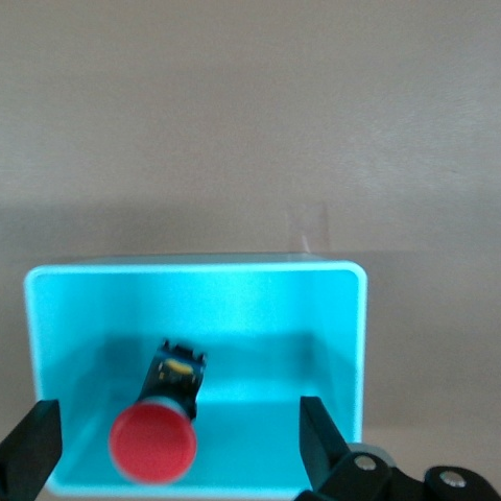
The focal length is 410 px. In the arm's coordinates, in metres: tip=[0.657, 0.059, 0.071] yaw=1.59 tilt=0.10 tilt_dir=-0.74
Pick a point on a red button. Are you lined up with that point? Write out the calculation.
Red button: pixel (156, 434)
Going straight down, the gripper lands at: (201, 332)
Error right in the picture ≈ -0.014 m
Error up in the picture ≈ -0.021 m
Picture right, in the arm's axes = (cos(yaw), sin(yaw)) = (cos(1.59), sin(1.59)) = (-0.019, 1.000)
Picture up, in the arm's axes = (-sin(yaw), cos(yaw)) = (-1.000, -0.019)
Move = error right * picture right + error up * picture up = -0.014 * (-0.019, 1.000) + (-0.021) * (-1.000, -0.019) = (0.021, -0.014) m
New position = tip + move = (0.657, 0.059) + (0.021, -0.014) = (0.678, 0.045) m
Length of the move = sqrt(0.021^2 + (-0.014)^2) = 0.025 m
Lined up (within 0.02 m)? 0.025 >= 0.02, so no
